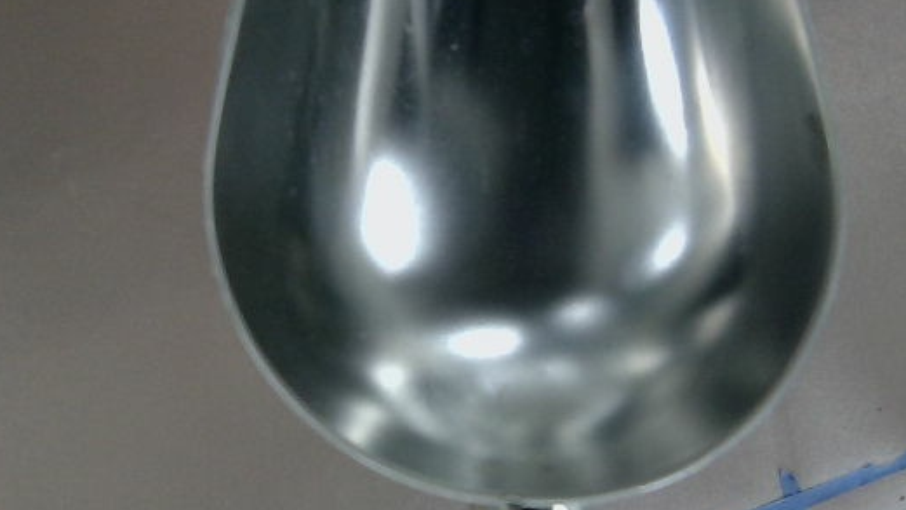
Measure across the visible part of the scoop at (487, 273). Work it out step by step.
True size ≈ 12.5 cm
Opposite edges: (223, 273), (828, 273)
Size in pixels = 828 - 223 = 605 px
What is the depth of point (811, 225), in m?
0.17
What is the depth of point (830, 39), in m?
0.34
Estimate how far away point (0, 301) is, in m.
0.31
